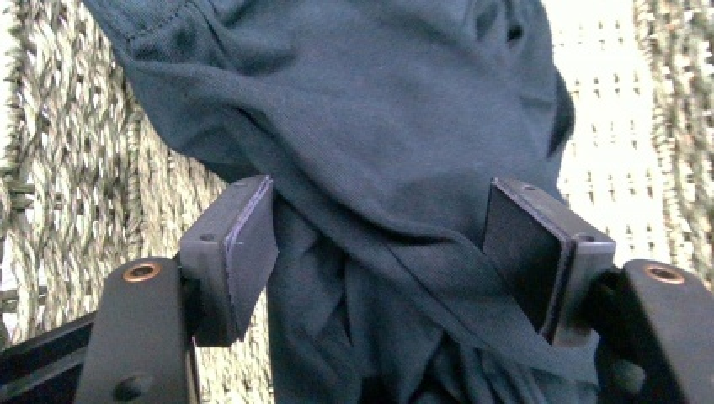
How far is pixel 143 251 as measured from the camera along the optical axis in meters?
0.158

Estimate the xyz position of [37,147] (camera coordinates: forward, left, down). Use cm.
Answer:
(10.9, 9.6, -1.7)

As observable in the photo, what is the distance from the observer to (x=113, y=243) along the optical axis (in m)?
0.146

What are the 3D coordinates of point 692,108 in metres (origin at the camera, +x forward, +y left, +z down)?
(0.161, -0.149, -0.042)

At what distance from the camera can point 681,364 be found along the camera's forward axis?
0.050 m

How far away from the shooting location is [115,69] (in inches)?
6.08

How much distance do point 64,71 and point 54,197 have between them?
1.71 inches

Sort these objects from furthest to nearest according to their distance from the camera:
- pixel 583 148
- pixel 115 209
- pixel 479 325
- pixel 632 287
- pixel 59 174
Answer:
pixel 583 148, pixel 115 209, pixel 59 174, pixel 479 325, pixel 632 287

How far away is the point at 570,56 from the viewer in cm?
17.8

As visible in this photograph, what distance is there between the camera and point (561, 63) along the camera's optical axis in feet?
0.580

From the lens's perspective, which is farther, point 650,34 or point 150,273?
point 650,34

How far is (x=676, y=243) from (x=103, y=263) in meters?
0.250

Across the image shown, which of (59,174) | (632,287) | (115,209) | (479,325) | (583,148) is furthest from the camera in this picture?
(583,148)

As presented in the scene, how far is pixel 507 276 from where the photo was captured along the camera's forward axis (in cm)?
9.1

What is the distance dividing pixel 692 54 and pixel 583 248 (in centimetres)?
15.6

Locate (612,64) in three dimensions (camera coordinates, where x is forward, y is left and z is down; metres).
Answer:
(0.179, -0.126, -0.068)

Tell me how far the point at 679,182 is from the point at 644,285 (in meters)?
0.149

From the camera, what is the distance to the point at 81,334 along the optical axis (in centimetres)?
6.3

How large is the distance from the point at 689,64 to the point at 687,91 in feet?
0.038

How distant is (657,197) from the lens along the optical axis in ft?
0.574

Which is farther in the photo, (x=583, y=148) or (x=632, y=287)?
(x=583, y=148)
